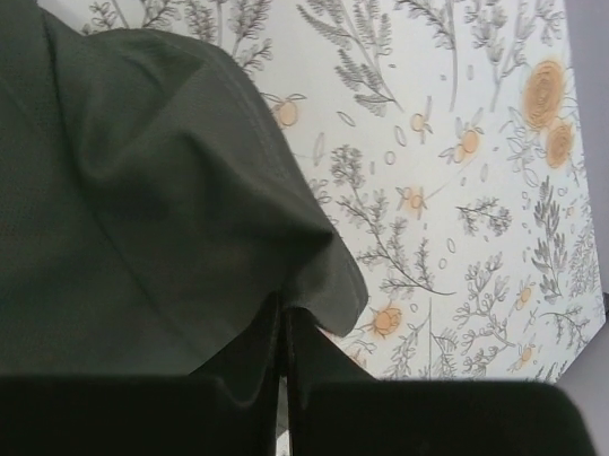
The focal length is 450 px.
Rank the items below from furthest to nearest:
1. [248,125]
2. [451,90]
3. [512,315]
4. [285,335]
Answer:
1. [512,315]
2. [451,90]
3. [248,125]
4. [285,335]

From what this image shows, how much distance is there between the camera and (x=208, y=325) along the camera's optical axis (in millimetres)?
167

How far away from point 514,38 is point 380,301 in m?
0.157

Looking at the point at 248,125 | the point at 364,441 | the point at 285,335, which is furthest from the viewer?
the point at 248,125

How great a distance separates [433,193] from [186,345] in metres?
0.148

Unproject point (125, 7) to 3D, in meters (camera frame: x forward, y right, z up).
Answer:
(0.139, -0.056, 0.070)

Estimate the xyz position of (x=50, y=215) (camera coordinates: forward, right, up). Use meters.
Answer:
(0.138, -0.081, 0.004)

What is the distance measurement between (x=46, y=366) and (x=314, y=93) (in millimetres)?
144

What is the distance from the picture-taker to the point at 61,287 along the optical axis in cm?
14.5

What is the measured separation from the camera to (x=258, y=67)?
0.551 ft

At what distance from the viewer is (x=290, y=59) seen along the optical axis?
0.572 ft

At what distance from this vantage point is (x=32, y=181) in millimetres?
132

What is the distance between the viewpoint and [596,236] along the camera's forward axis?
0.360 metres

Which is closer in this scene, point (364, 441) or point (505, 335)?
point (364, 441)

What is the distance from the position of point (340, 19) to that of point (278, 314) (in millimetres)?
127

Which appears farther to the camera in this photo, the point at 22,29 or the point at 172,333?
the point at 172,333

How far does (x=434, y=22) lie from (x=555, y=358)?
0.998 ft

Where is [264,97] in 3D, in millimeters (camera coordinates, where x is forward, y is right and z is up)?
(172, -15, 50)

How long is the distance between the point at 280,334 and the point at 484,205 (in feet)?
0.660

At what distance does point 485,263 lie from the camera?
282 millimetres

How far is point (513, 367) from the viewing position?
33.9 cm

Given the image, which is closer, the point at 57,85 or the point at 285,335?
the point at 285,335

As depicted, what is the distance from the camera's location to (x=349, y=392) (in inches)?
1.27
